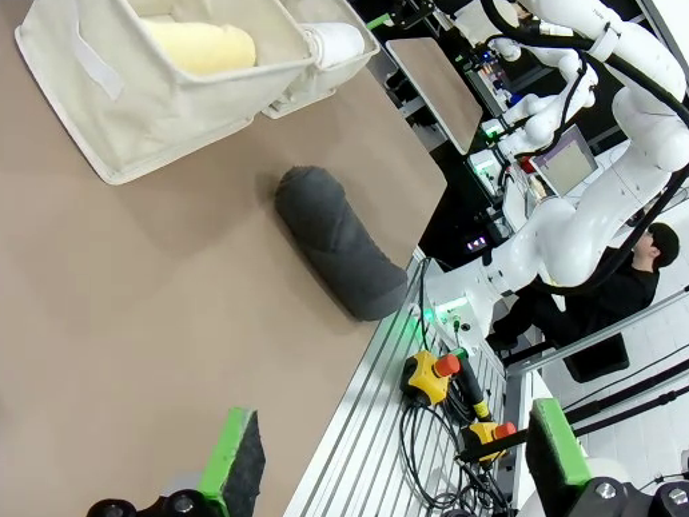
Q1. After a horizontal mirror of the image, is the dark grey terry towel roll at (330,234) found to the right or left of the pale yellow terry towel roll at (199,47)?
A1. left

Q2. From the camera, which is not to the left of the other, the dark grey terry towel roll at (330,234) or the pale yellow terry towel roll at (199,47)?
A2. the dark grey terry towel roll

